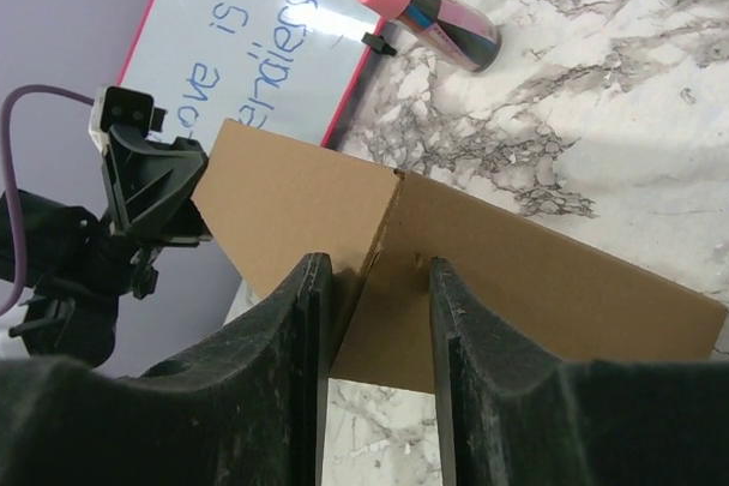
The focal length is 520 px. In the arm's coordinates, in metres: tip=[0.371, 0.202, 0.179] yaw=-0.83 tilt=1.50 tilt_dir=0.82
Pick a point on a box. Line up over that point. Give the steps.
Box: pixel (540, 270)
Going straight down, the gripper lands at: (685, 370)
Error right in the picture ≈ 0.018 m (measured parallel to the ground, though from here the point appears left of the landing spot)
Error up in the picture ≈ 0.005 m
Picture right, in the arm's axes = (cos(yaw), sin(yaw)) = (cos(-0.83), sin(-0.83)) = (0.675, -0.738)
Picture up, in the arm's axes = (-sin(yaw), cos(yaw)) = (0.738, 0.675)
Move = error right × picture right + error up × picture up = 0.018 × (0.675, -0.738) + 0.005 × (0.738, 0.675) = (0.016, -0.010) m
Goal = tip + move = (0.371, 0.202) + (0.016, -0.010) = (0.387, 0.192) m
Length of the move = √(0.016² + (-0.010)²) = 0.019 m
Lined up already (within 0.02 m)? 0.019 < 0.02, so yes
